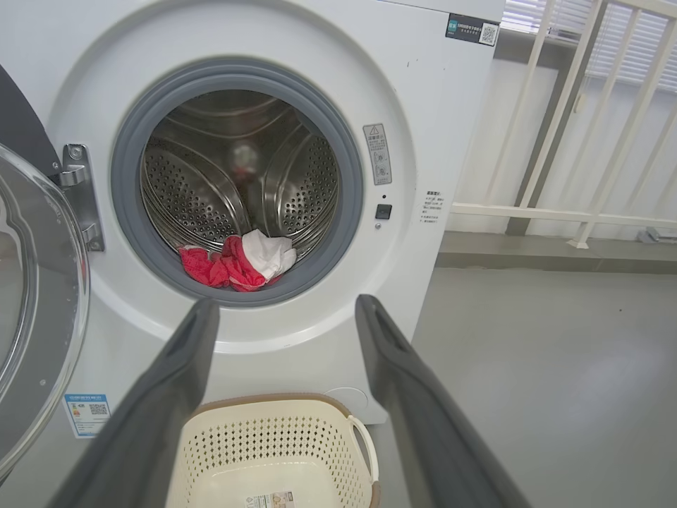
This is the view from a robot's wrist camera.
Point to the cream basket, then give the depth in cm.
(276, 451), 60 cm
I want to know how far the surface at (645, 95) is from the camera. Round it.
around 144 cm
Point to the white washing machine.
(453, 142)
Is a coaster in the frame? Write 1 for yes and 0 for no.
0
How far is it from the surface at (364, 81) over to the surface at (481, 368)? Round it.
around 79 cm
